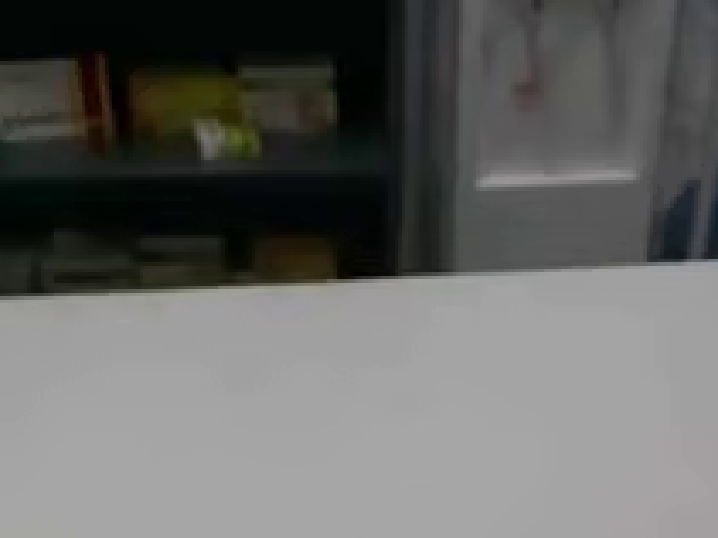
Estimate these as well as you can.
Prompt: So how far away from us is the point at (685, 515) in this picture? Roughly is fine. Reply in plain English.
Response: The point at (685, 515) sits about 0.4 meters away.

Prompt: what is distance of the point at (328, 45) to the camera
Roughly is fine. Reply in plain English.
Response: Depth: 1.8 meters.

Prompt: Is the distance from the camera to the point at (273, 250) smaller than the distance from the camera to the point at (256, 178)? Answer yes or no.
Response: no

Prompt: Give me the depth of the point at (685, 192). Roughly is fine. Reply in plain English.
Response: Estimated at 1.8 meters.

